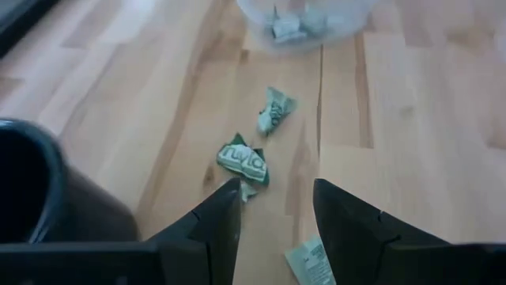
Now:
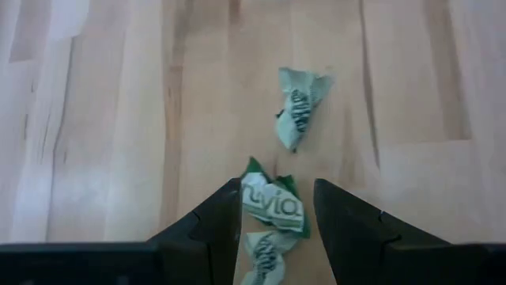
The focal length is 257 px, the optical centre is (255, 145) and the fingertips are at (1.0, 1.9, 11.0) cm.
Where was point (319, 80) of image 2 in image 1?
[290, 101]
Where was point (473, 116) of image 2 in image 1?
[376, 136]
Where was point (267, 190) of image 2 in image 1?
[244, 150]
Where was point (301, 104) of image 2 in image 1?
[277, 109]
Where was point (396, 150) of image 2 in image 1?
[331, 150]
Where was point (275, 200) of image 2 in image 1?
[249, 157]
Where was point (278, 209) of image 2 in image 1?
[250, 163]
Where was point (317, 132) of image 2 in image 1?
[283, 130]
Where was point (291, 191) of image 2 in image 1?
[260, 157]
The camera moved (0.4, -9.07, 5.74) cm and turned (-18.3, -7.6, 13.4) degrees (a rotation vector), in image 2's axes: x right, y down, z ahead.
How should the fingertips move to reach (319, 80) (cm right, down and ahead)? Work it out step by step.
In image 1: (290, 101)
Lens distortion: small
Corrected for the turn = (290, 101) rotated by (18.3, 7.6, -13.4) degrees = (309, -6)
Shift in y = -6 − 80 = -86 px
Pixels from centre = -6 − 145 = -151 px
Depth = (focal length × move down − pixels from centre × move ahead) ÷ shift = (257 × (-9.07) − (-151) × 5.74) ÷ (-86) = (-2330.99 − (-866.74)) ÷ (-86) = -1464.25 ÷ (-86) = 17.0 cm
Right of the camera = (x − centre x) × depth ÷ focal length = (319 − 255) × 17.0 ÷ 257 = 4.2 cm
Down from the camera = (y − centre y) × depth ÷ focal length = (80 − 145) × 17.0 ÷ 257 = -4.3 cm
From the fingertips = (right, down, depth) − fingertips = (4.2, -4.3, 17.0) − (1.0, 1.9, 11.0) = (3.2, -6.2, 6.0) cm
Between the fingers? no
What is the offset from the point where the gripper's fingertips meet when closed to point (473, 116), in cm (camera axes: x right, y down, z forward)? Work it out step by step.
In image 1: (376, 136)
Lens distortion: small
Corrected for the turn = (376, 136) rotated by (18.3, 7.6, -13.4) degrees = (417, 8)
Shift in y = 8 − 116 = -108 px
Pixels from centre = 8 − 145 = -137 px
Depth = (focal length × move down − pixels from centre × move ahead) ÷ shift = (257 × (-9.07) − (-137) × 5.74) ÷ (-108) = (-2330.99 − (-786.38)) ÷ (-108) = -1544.61 ÷ (-108) = 14.3 cm
Right of the camera ≈ 12.3 cm
Down from the camera ≈ -1.6 cm
From the fingertips = (right, down, depth) − fingertips = (12.3, -1.6, 14.3) − (1.0, 1.9, 11.0) = (11.3, -3.5, 3.3) cm
Between the fingers? no
